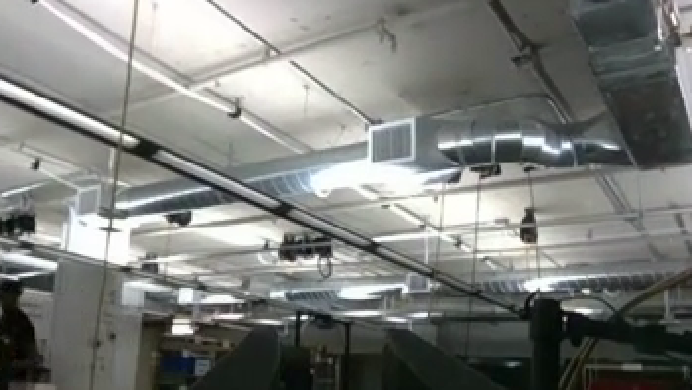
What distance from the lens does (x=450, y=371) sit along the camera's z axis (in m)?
0.086

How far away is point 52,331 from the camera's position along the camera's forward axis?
5.120 meters

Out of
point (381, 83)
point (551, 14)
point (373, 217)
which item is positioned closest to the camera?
point (551, 14)

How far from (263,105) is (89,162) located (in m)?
1.667

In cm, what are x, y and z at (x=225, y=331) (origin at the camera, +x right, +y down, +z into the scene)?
(-111.4, 126.1, 572.9)

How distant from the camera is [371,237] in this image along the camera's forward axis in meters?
5.855

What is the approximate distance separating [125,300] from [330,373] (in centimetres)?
198.9

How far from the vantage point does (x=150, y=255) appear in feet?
19.240

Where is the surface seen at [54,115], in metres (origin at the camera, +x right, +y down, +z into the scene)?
(-1.400, -0.385, 2.955)

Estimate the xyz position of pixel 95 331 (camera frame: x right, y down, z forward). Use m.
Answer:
(-2.133, 1.162, 5.167)

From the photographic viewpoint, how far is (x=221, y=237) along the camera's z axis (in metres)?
5.880

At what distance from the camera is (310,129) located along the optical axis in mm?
4353

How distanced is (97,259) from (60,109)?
108.14 inches

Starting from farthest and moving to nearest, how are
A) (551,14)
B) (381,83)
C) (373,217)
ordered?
(373,217), (381,83), (551,14)

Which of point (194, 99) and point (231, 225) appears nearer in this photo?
point (194, 99)

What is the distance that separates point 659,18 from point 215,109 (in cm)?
247.7

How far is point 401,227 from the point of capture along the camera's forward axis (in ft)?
19.111

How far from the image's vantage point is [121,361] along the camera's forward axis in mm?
5468

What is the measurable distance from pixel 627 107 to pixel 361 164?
153.8 centimetres

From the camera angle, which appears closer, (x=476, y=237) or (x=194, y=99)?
(x=194, y=99)

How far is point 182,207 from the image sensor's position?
4809 millimetres

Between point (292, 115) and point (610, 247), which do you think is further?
point (610, 247)

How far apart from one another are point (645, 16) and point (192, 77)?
2.358m
